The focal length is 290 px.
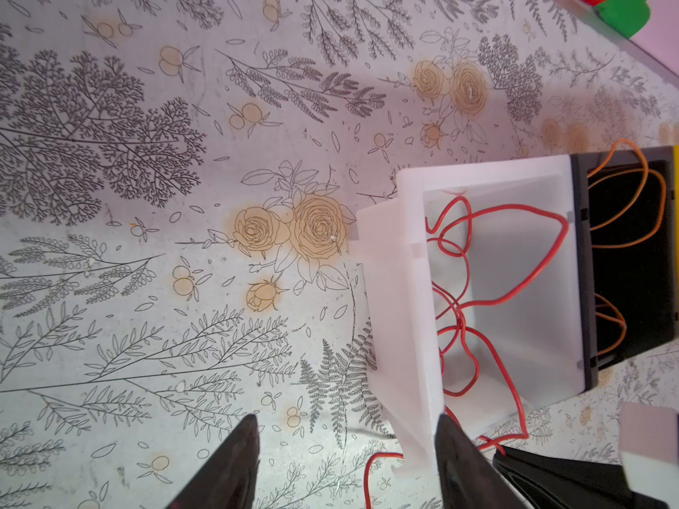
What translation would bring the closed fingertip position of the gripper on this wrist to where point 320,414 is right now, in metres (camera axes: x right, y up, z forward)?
(-0.016, -0.052, 0.107)

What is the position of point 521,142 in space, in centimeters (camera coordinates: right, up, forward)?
(16.9, 9.7, 26.3)

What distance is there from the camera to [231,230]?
17.9cm

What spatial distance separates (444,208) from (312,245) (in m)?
0.113

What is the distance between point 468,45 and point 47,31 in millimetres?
273

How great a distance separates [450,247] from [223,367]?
18.9 cm

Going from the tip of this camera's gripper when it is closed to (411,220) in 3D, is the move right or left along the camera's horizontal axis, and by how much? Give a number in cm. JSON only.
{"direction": "right", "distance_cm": 3.1}

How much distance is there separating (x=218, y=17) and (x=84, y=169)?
11.0 cm

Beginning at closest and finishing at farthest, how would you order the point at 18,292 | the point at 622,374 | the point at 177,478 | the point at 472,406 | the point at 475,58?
1. the point at 18,292
2. the point at 177,478
3. the point at 472,406
4. the point at 475,58
5. the point at 622,374

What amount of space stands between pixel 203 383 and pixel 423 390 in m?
0.130

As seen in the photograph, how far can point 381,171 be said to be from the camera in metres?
0.213

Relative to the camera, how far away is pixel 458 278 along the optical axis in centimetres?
23.9

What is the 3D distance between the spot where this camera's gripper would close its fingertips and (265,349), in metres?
0.107

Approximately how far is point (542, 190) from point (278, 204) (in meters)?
0.168

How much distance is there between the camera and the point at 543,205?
17.8cm

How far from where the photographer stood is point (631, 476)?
0.429 ft

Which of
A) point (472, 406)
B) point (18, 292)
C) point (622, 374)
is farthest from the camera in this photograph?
point (622, 374)

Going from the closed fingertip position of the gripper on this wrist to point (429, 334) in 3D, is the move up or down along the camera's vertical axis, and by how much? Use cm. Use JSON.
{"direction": "up", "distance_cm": 1.8}

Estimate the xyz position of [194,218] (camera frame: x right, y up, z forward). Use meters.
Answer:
(-0.085, 0.020, 0.172)

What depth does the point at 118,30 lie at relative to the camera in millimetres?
160

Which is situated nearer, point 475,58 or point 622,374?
point 475,58

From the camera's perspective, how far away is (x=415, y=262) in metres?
0.132

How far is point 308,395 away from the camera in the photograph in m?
0.195

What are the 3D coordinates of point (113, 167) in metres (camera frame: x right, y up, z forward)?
(-0.121, 0.043, 0.159)

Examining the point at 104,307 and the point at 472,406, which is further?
the point at 472,406

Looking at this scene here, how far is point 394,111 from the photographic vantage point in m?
0.216

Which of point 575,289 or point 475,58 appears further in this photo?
point 475,58
